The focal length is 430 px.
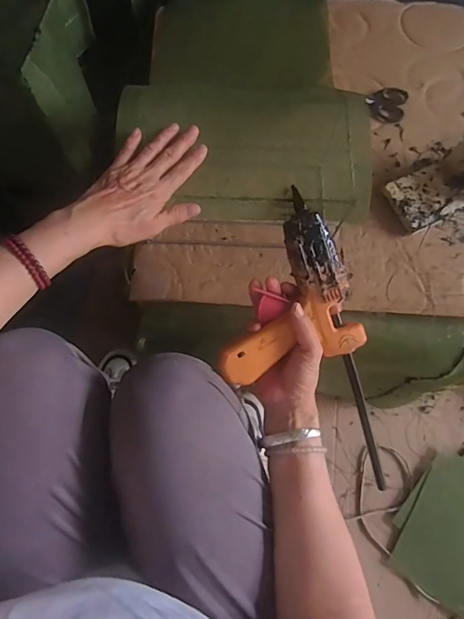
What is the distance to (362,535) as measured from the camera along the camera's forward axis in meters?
0.797

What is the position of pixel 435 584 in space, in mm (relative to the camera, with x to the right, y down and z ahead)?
(344, 463, 777)

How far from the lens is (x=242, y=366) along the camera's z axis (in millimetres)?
463

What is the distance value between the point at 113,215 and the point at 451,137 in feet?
1.781

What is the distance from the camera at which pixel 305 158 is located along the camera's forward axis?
2.030ft

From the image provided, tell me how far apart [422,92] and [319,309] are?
1.488ft

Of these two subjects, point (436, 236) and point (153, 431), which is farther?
point (436, 236)

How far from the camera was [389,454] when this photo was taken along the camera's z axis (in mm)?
845

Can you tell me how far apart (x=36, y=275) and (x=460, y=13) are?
823 mm

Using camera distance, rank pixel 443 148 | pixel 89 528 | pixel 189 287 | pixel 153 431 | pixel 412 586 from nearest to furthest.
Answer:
pixel 153 431, pixel 89 528, pixel 189 287, pixel 443 148, pixel 412 586

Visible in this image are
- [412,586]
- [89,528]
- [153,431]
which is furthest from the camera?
[412,586]

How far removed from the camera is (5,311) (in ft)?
1.190

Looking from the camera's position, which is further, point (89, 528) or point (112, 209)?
point (89, 528)

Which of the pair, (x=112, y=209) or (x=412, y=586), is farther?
(x=412, y=586)

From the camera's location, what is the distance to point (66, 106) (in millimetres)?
566

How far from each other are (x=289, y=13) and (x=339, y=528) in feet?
2.629

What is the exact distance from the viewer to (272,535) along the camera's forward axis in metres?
0.430

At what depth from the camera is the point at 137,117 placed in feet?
1.542

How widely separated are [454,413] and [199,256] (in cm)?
61.8

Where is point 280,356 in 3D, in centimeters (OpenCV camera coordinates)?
(5.1, 5.0, 46.7)

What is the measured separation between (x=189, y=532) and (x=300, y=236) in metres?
0.299

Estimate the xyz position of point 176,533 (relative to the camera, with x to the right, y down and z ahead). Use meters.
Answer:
(-0.050, 0.197, 0.392)

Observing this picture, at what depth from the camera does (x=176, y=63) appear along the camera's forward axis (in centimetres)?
71.4
